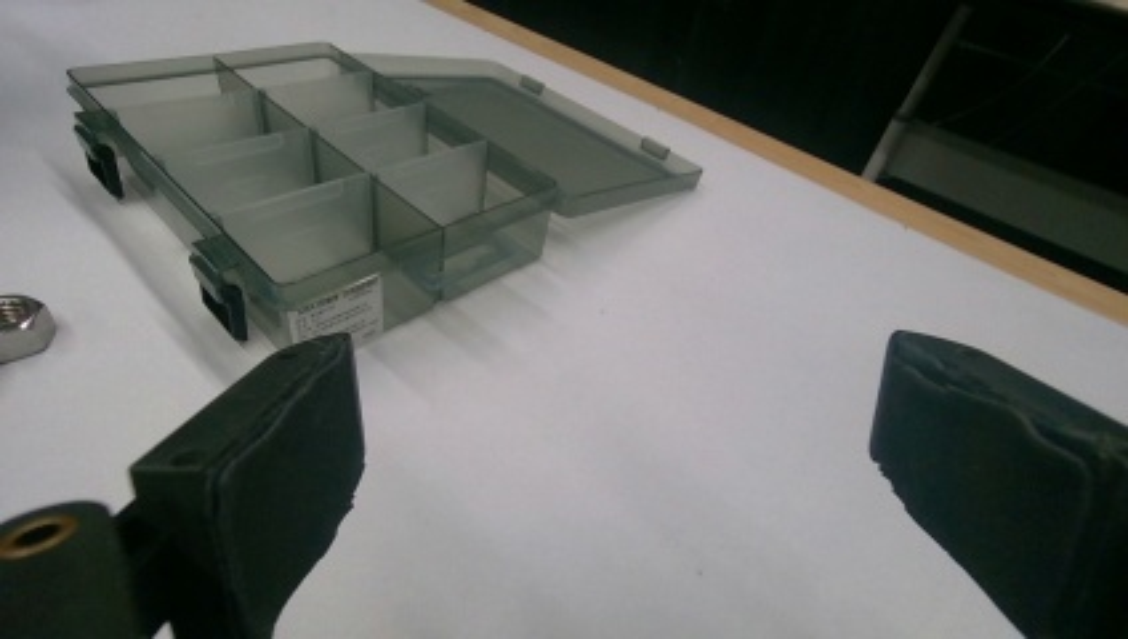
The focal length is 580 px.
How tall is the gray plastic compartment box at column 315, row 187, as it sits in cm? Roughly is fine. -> 4 centimetres
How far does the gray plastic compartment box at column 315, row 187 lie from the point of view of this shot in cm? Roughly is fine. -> 22 centimetres
